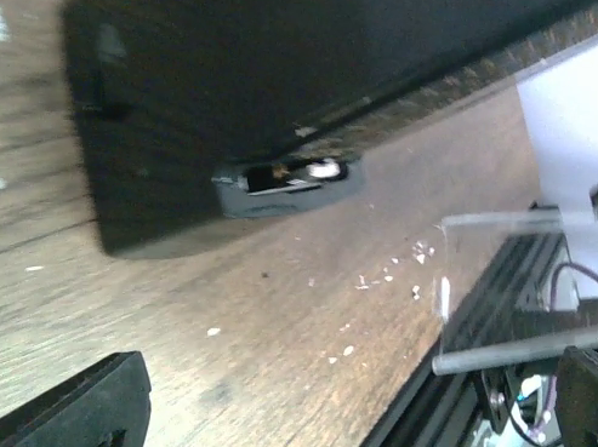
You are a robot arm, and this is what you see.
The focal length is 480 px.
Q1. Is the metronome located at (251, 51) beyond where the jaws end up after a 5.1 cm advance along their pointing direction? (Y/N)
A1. Y.

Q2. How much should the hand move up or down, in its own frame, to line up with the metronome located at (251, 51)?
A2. 5.5 cm up.

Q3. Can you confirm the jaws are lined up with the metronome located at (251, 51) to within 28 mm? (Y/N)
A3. N.

